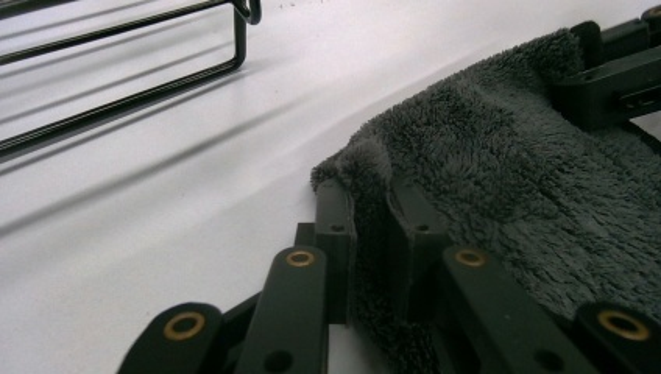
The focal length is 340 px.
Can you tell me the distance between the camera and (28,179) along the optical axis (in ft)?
0.333

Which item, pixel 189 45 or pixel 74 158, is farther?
pixel 189 45

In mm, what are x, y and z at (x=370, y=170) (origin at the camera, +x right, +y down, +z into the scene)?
(11, -4, 90)

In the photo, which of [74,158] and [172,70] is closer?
[74,158]

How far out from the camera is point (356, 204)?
90mm

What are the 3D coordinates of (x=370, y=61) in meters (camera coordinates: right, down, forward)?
(0.018, -0.056, 0.151)

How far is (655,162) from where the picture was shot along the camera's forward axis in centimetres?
11.5

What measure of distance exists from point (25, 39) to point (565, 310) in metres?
0.192

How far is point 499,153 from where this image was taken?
0.100 meters

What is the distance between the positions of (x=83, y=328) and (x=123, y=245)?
0.023 m

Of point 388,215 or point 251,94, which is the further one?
point 251,94

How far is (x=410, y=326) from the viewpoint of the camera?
0.267 feet

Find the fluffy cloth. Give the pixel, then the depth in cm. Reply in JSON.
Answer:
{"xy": [499, 179], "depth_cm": 9.6}

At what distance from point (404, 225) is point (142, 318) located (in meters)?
0.075

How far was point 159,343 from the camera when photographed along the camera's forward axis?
0.173 feet

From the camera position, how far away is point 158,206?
106 millimetres

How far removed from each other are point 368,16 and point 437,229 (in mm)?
131

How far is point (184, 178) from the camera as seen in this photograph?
0.365ft
